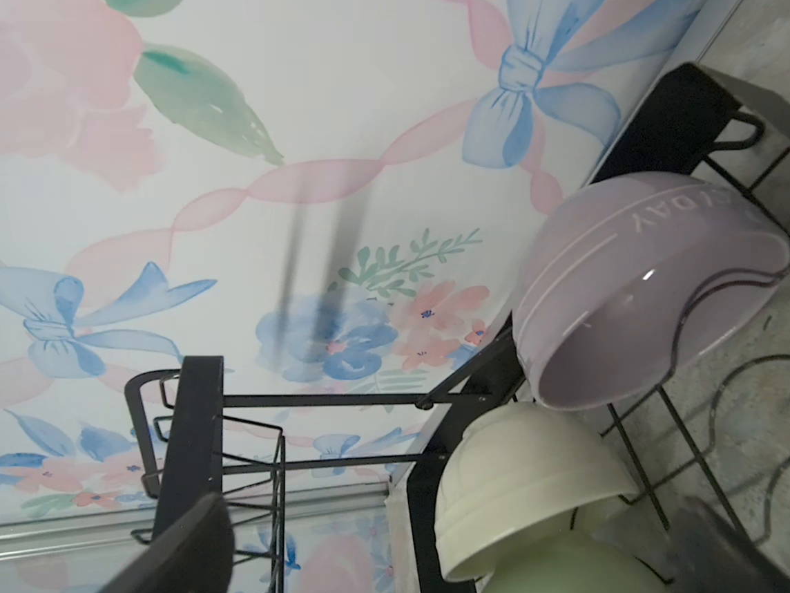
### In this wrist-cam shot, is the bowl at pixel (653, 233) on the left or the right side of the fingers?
My answer: right.

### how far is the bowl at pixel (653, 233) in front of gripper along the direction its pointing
It's 90 millimetres.

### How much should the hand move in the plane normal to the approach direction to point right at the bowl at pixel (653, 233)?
Move the gripper 69 millimetres right and 22 millimetres up.

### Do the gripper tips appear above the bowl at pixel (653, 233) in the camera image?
No.

